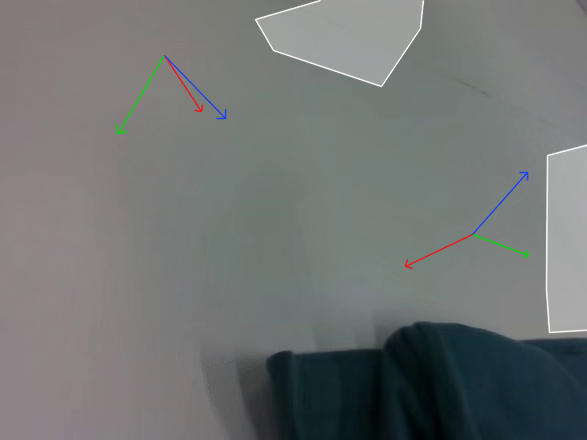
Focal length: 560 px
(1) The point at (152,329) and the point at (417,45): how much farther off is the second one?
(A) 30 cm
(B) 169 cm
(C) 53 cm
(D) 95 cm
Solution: (A) 30 cm
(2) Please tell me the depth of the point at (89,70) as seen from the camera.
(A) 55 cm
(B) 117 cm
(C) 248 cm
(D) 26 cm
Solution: (D) 26 cm
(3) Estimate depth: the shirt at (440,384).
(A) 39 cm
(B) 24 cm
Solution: (B) 24 cm
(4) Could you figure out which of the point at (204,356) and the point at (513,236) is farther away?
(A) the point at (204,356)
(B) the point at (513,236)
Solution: (B) the point at (513,236)
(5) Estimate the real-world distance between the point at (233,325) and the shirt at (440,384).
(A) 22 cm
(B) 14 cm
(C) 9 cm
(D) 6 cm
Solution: (C) 9 cm
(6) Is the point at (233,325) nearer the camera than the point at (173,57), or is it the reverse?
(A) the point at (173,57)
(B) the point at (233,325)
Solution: (B) the point at (233,325)
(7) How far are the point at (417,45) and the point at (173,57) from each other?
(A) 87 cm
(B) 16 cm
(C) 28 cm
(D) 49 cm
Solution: (C) 28 cm
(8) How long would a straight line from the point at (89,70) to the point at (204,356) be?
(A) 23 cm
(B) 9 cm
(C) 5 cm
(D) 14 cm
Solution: (D) 14 cm
